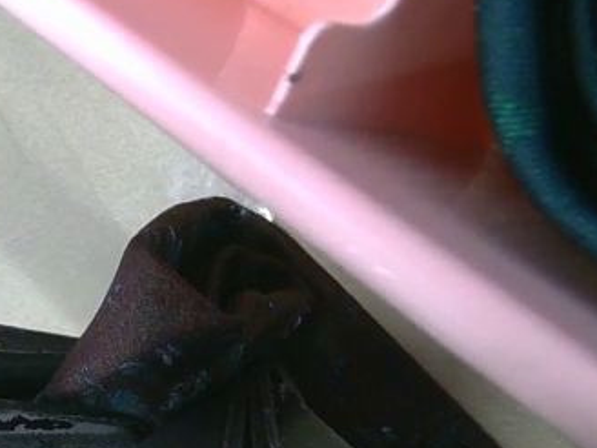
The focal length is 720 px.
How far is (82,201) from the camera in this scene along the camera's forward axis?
179 millimetres

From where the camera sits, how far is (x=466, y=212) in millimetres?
66

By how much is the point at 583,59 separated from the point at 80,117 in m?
0.140

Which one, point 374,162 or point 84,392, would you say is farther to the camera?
point 84,392

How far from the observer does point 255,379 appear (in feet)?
0.397

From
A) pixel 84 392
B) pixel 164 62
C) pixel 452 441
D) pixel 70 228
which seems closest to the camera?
pixel 164 62

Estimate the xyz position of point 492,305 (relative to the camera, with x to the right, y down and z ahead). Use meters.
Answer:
(0.013, 0.006, 0.050)

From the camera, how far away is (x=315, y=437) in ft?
0.311

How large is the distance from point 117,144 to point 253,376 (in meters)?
0.077

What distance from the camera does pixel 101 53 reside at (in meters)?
0.065

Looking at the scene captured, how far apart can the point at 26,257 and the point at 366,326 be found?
0.096m

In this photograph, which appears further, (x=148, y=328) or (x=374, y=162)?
(x=148, y=328)

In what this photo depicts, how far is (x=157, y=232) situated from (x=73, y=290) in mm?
71

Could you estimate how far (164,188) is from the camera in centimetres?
16.7

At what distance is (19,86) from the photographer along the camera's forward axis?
0.619 feet

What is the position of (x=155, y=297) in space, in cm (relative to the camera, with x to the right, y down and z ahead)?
(-2.0, 1.0, 9.9)

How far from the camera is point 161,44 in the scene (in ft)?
0.217

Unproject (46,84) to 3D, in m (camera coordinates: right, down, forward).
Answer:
(-0.065, -0.036, 0.184)

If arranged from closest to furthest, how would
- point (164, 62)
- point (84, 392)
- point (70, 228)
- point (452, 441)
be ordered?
1. point (164, 62)
2. point (84, 392)
3. point (452, 441)
4. point (70, 228)

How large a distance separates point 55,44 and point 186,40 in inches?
0.51

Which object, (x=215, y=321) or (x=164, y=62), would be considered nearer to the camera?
(x=164, y=62)

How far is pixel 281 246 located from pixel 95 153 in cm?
5.8

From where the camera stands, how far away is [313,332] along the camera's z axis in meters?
0.148
